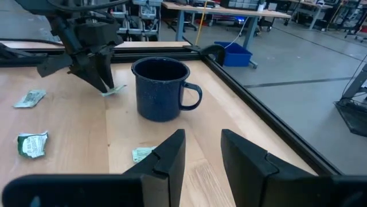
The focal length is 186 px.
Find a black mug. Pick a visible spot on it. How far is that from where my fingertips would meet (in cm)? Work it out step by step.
Where the fingertips would meet: at (202, 136), depth ~ 10.9 cm
Black mug: at (162, 89), depth ~ 29.9 cm
Ahead = object depth - fingertip depth = 29.9 - 10.9 = 19.0 cm
Right of the fingertips ~ -4.6 cm
Down from the fingertips ~ -4.3 cm
Straight-line distance = sqrt(ahead**2 + right**2 + down**2) = sqrt(19.0**2 + (-4.6)**2 + (-4.3)**2) = 20.0 cm
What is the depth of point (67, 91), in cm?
38.1
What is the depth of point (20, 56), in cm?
42.9
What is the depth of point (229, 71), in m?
2.498
